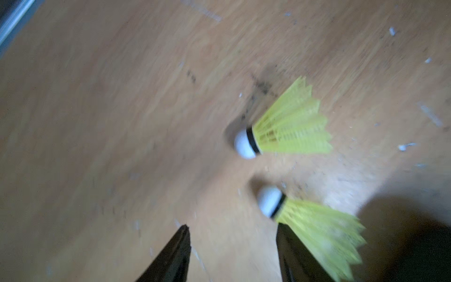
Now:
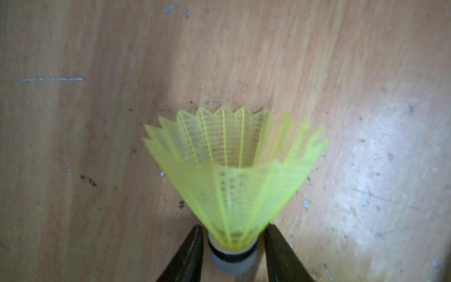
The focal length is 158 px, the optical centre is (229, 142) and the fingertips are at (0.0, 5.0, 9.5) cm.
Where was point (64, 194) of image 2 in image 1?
[169, 77]
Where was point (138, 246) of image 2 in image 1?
[202, 130]
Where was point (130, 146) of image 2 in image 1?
[229, 70]
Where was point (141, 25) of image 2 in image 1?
[268, 13]
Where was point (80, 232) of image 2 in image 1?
[167, 104]
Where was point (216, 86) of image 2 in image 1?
[293, 65]
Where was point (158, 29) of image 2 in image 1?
[276, 20]
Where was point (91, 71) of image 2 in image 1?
[227, 19]
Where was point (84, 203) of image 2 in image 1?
[180, 88]
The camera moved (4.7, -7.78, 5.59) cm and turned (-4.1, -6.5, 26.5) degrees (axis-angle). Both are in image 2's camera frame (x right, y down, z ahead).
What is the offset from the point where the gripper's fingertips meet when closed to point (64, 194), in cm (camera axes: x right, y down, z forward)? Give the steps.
In image 1: (169, 77)
Lens distortion: small
Without the rotation = (169, 77) rotated by (4.1, 6.5, -26.5) degrees = (163, 96)
Shift in x = 163 - 64 = 99 px
Pixels from centre = 163 - 229 = -66 px
Depth = (focal length · move right - pixels from centre · move ahead) / shift = (158 · 4.7 - (-66) · 5.59) / 99 = (742.6 - (-368.94)) / 99 = 1111.54 / 99 = 11.2 cm
Right of the camera ≈ -11.8 cm
Down from the camera ≈ 3.5 cm
From the fingertips = (right, down, depth) - fingertips = (-11.8, 3.5, 11.2) - (0.0, 5.0, 9.5) = (-11.8, -1.5, 1.7) cm
Is that point where the fingertips would close? no
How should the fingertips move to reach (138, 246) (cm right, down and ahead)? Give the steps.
In image 1: (202, 130)
Lens distortion: small
Without the rotation = (202, 130) rotated by (4.1, 6.5, -26.5) degrees = (214, 128)
Shift in y = 128 - 246 = -118 px
Pixels from centre = 128 - 142 = -14 px
Depth = (focal length · move down - pixels from centre · move ahead) / shift = (158 · (-7.78) - (-14) · 5.59) / (-118) = (-1229.24 - (-78.26)) / (-118) = -1150.98 / (-118) = 9.8 cm
Right of the camera ≈ -5.6 cm
Down from the camera ≈ 6.1 cm
From the fingertips = (right, down, depth) - fingertips = (-5.6, 6.1, 9.8) - (0.0, 5.0, 9.5) = (-5.6, 1.1, 0.3) cm
Is that point where the fingertips would close? no
